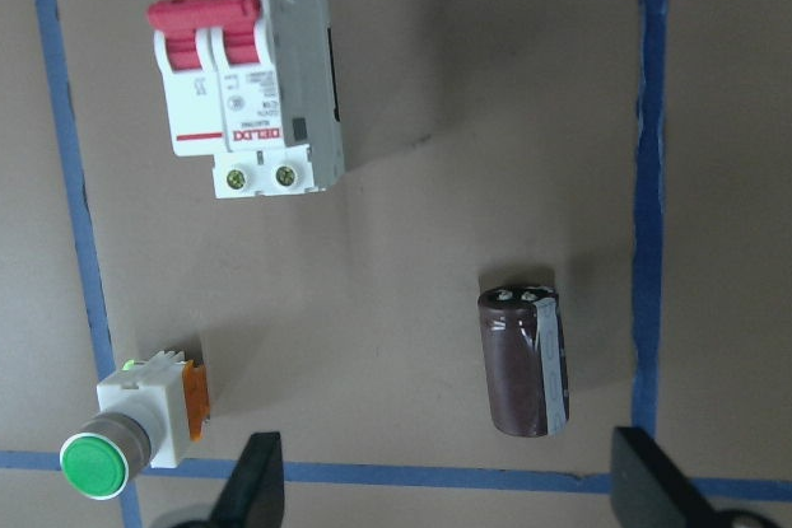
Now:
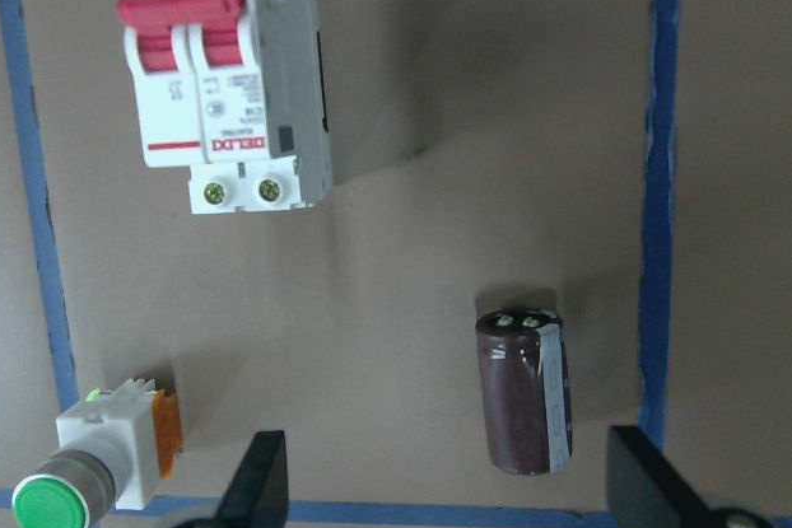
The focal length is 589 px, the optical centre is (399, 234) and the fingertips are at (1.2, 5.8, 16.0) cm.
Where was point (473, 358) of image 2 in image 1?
[476, 330]
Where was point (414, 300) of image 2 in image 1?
[421, 277]
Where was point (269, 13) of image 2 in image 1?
[282, 15]
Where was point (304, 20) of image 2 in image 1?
[316, 19]
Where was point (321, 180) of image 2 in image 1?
[333, 165]
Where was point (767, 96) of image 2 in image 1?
[750, 83]
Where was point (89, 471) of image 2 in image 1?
[128, 431]
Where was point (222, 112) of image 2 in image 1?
[241, 106]
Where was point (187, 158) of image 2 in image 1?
[211, 148]
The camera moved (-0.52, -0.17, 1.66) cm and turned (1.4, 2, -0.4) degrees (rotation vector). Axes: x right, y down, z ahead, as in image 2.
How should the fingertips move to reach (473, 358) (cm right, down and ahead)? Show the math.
Match in image 1: (476, 330)
Lens distortion: small
With the camera's turn undone = (476, 330) rotated by (-1.4, -2, 0.4) degrees = (455, 345)
Parallax in x = 455 - 473 = -18 px
Pixels from centre = 455 - 399 = 56 px
Depth = (focal length * move right - pixels from centre * move ahead) / parallax = (589 * (-0.52) - 56 * 1.66) / (-18) = (-306.28 - 92.96) / (-18) = -399.24 / (-18) = 22.2 cm
Right of the camera = (x - centre x) * depth / focal length = (473 - 399) * 22.2 / 589 = 2.8 cm
Down from the camera = (y - centre y) * depth / focal length = (358 - 234) * 22.2 / 589 = 4.7 cm
From the fingertips = (right, down, depth) - fingertips = (2.8, 4.7, 22.2) - (1.2, 5.8, 16.0) = (1.6, -1.1, 6.2) cm
Would the fingertips close on that exact spot? no
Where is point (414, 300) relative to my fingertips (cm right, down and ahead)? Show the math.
Match in image 1: (421, 277)
Lens distortion: small
With the camera's turn undone = (421, 277) rotated by (-1.4, -2, 0.4) degrees = (400, 292)
Parallax in x = 400 - 414 = -14 px
Pixels from centre = 400 - 399 = 1 px
Depth = (focal length * move right - pixels from centre * move ahead) / parallax = (589 * (-0.52) - 1 * 1.66) / (-14) = (-306.28 - 1.66) / (-14) = -307.94 / (-14) = 22.0 cm
Right of the camera = (x - centre x) * depth / focal length = (414 - 399) * 22.0 / 589 = 0.6 cm
Down from the camera = (y - centre y) * depth / focal length = (300 - 234) * 22.0 / 589 = 2.5 cm
From the fingertips = (right, down, depth) - fingertips = (0.6, 2.5, 22.0) - (1.2, 5.8, 16.0) = (-0.6, -3.3, 6.0) cm
Would the fingertips close on that exact spot? no
